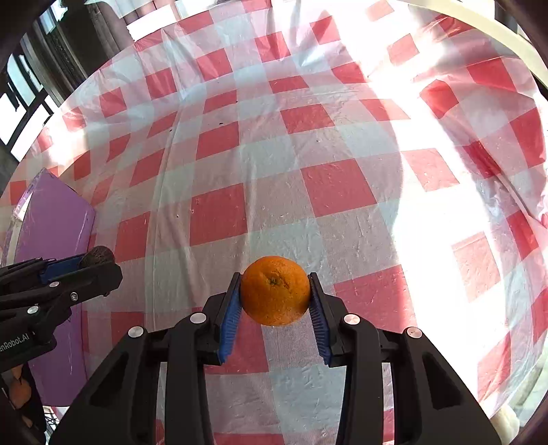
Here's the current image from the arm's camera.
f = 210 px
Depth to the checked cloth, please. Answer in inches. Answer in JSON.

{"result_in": 7.1}

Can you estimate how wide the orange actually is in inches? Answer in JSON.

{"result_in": 1.4}

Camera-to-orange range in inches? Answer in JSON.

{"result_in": 3.7}

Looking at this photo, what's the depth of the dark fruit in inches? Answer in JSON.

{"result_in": 3.9}

